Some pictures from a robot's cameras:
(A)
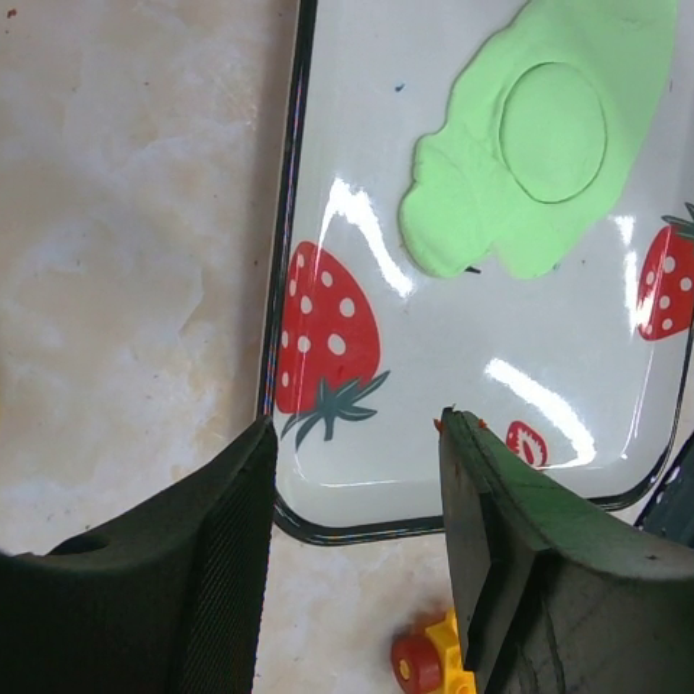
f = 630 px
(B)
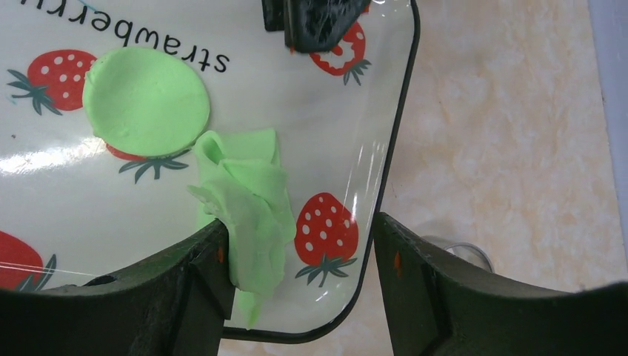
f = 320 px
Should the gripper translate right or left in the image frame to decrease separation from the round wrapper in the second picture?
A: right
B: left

B: left

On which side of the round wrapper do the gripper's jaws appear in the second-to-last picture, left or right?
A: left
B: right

A: left

